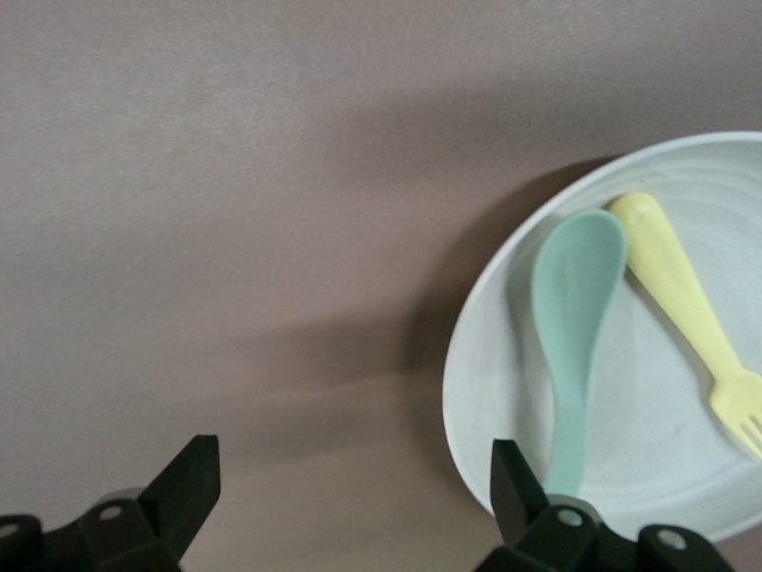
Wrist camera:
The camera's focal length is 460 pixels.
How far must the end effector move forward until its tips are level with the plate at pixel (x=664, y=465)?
about 7 centimetres
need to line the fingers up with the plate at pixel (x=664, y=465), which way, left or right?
right
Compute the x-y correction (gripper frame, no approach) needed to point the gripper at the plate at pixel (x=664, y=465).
right by 15 centimetres and down by 3 centimetres
